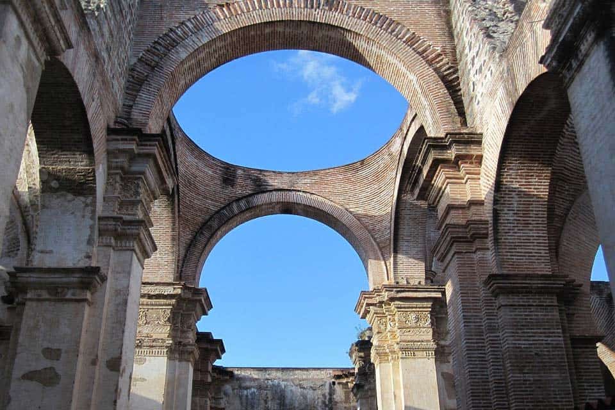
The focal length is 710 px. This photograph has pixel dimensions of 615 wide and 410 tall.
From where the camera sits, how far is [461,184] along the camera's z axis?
879 centimetres

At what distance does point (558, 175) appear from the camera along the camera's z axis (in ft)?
29.8

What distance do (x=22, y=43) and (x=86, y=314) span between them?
130 inches

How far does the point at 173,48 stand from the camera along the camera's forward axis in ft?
31.6

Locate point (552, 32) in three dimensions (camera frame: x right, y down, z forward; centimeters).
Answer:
(183, -129, 525)

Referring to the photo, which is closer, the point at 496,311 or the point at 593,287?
the point at 496,311

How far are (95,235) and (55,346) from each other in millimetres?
1288

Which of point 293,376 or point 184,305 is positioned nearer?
point 184,305

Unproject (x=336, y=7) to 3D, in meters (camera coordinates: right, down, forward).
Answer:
(0.41, -2.82, 10.07)

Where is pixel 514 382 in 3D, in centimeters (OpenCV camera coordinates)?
(219, 188, 744)

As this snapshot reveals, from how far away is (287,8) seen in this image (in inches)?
395

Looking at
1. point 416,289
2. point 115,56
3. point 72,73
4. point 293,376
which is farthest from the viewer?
point 293,376

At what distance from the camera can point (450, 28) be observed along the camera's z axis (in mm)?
10258

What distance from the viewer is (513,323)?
7727 mm

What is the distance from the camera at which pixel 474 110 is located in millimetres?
9148

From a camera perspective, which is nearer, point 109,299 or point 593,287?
point 109,299

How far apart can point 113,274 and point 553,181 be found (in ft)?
17.2

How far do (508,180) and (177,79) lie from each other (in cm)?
457

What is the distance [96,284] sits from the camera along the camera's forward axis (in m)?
7.39

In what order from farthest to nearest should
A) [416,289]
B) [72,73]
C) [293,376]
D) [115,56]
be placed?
[293,376] > [416,289] > [115,56] > [72,73]

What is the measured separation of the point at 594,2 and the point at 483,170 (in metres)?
4.05

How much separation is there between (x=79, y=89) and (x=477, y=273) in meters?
4.87

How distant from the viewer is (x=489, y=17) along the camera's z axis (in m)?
9.11
